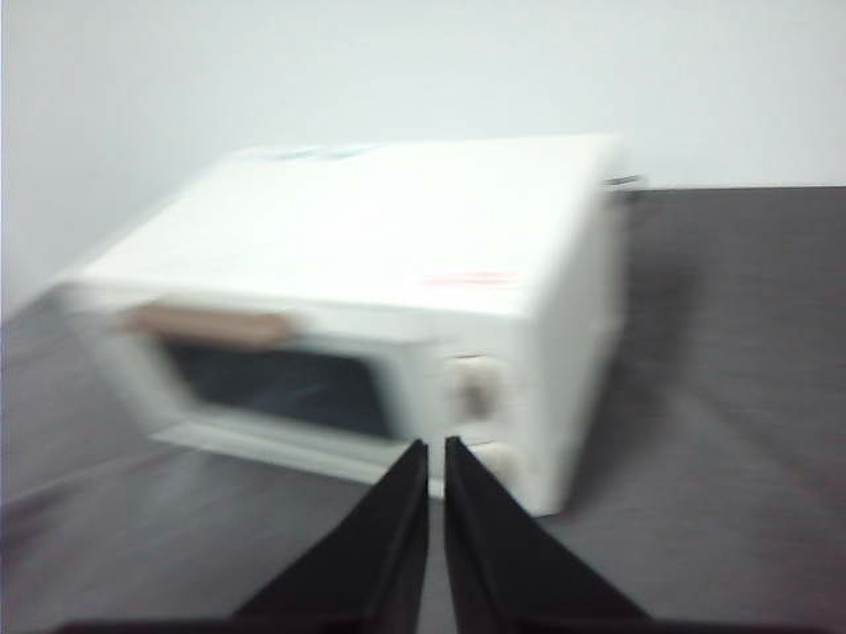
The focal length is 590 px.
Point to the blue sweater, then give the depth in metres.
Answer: I can't answer that: there isn't a blue sweater in the photo.
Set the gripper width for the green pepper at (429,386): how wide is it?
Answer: I can't answer that: there isn't a green pepper in the photo.
